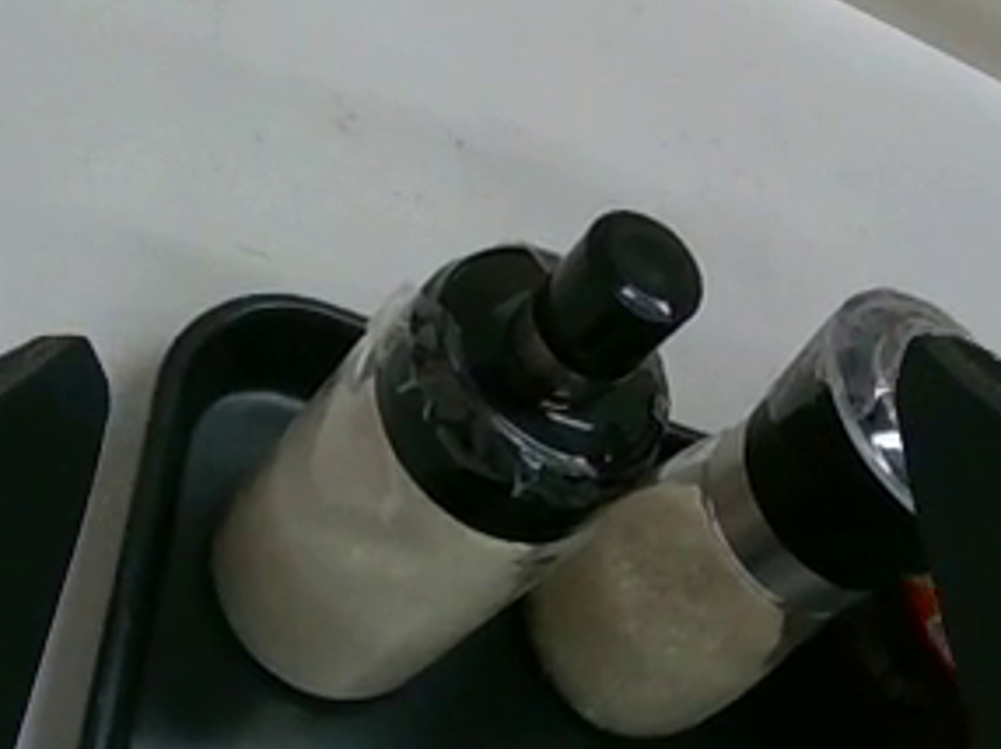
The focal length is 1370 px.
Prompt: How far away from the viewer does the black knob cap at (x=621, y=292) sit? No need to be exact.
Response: 10 inches

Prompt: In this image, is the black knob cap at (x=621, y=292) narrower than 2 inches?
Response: yes

